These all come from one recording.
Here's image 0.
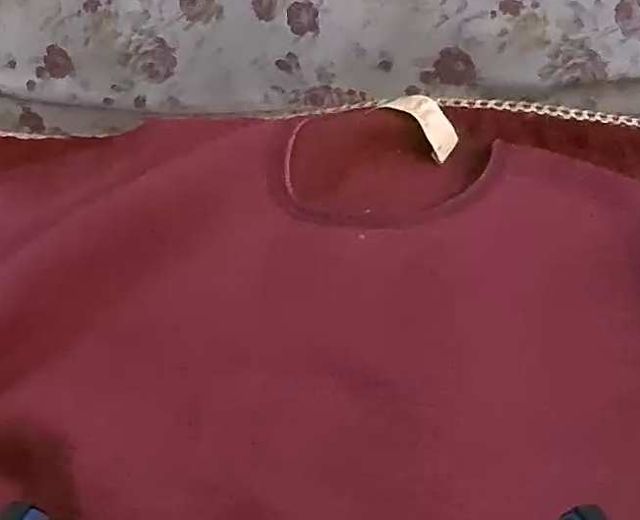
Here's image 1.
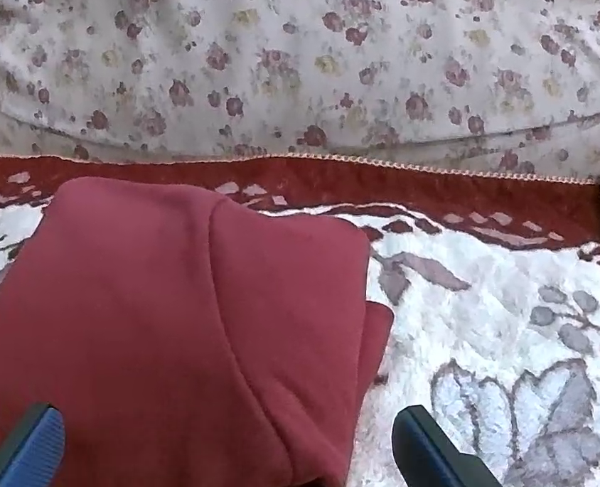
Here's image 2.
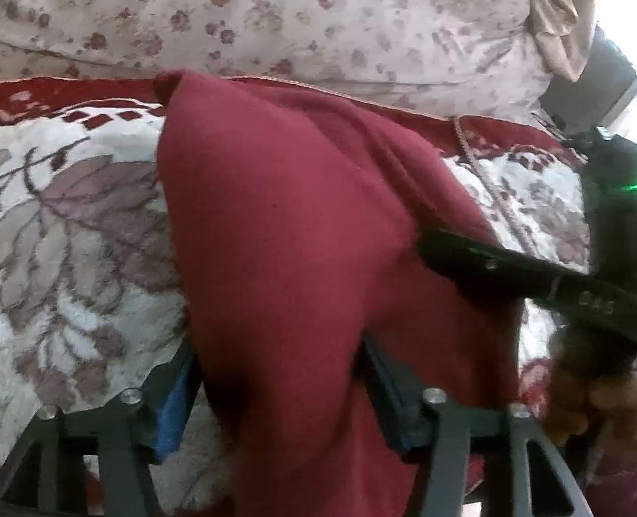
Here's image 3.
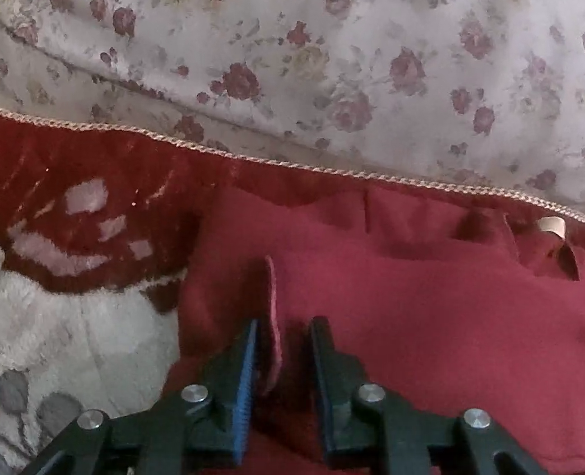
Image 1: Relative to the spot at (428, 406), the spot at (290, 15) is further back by 23 centimetres.
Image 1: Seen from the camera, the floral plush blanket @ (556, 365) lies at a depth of 24 centimetres.
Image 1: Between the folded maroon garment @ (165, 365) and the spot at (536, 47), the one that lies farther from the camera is the spot at (536, 47).
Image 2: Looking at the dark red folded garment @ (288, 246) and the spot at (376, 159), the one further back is the spot at (376, 159).
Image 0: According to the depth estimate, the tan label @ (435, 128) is 29 centimetres from the camera.
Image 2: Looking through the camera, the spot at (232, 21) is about 30 centimetres away.
